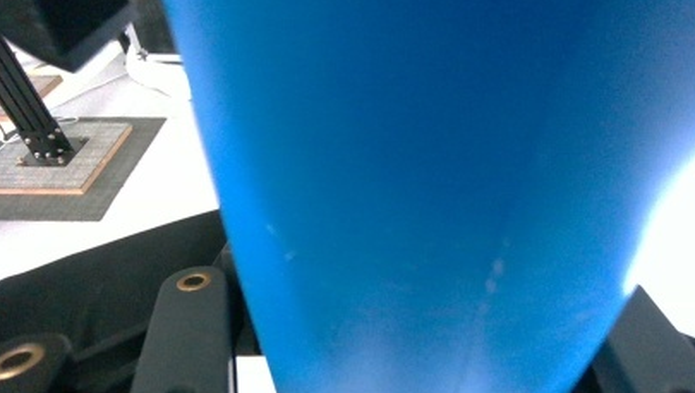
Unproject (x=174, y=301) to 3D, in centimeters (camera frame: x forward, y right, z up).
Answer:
(7.3, -3.4, -2.1)

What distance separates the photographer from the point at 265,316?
0.063 m

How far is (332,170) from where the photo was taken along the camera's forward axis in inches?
1.64

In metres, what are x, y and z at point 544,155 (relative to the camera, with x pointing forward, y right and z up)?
(0.039, 0.021, 0.004)

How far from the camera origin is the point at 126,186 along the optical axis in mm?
1264

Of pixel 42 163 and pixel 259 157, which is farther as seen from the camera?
pixel 42 163

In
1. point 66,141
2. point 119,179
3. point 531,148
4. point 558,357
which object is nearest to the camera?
point 531,148

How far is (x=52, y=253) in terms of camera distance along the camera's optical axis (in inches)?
41.91

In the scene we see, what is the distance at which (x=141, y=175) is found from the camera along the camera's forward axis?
1302 mm

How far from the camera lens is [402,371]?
0.198 ft

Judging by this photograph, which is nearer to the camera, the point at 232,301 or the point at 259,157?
the point at 259,157

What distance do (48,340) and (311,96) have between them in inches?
2.52

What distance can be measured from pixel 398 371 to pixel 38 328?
358 mm

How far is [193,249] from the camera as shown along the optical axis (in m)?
0.358

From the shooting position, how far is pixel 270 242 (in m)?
0.050

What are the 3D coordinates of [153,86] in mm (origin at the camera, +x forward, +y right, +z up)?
(1747, -920, 521)

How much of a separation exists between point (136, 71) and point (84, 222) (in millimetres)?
971

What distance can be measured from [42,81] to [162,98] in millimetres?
621

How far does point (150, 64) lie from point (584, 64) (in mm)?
2091

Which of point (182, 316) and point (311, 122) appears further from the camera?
point (182, 316)

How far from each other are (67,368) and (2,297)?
1.183 ft

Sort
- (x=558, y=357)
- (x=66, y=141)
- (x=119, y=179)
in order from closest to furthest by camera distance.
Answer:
(x=558, y=357), (x=119, y=179), (x=66, y=141)

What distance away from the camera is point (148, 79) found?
1.752 meters
